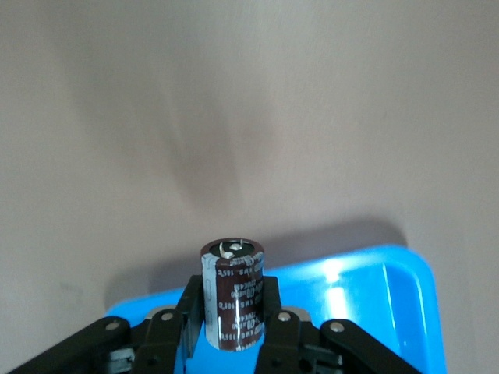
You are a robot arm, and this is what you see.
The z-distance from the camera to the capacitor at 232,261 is 5 inches.
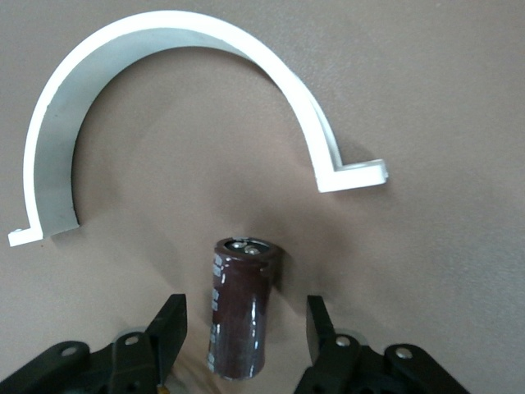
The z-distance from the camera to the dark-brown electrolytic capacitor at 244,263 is 5 inches.
